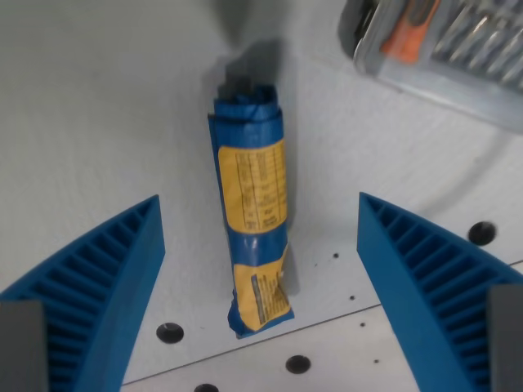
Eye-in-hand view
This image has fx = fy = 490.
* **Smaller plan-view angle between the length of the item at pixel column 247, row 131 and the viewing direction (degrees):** 0
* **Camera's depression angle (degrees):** 63
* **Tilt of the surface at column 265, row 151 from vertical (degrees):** 74
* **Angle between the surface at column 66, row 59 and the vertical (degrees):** 90
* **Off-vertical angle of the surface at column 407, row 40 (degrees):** 88
